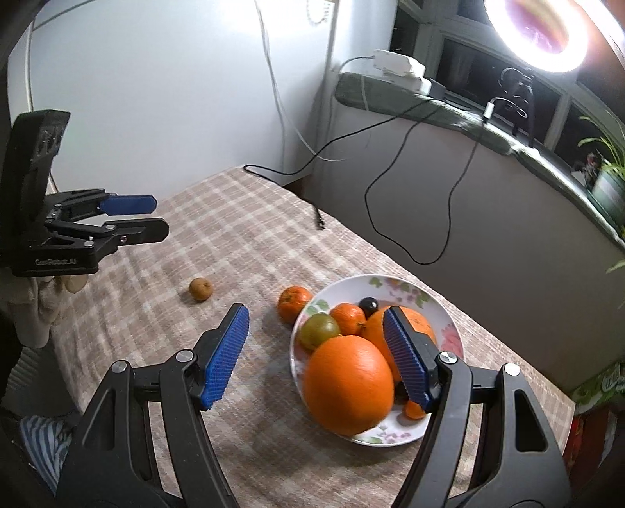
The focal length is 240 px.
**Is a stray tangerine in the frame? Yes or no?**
yes

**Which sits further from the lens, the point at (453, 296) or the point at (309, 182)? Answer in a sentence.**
Of the point at (309, 182) and the point at (453, 296), the more distant from the viewpoint is the point at (309, 182).

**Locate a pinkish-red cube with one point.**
The camera can't see the pinkish-red cube from here.

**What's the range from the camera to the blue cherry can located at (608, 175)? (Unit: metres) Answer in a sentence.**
I can't spot any blue cherry can.

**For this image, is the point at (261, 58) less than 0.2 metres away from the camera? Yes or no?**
no

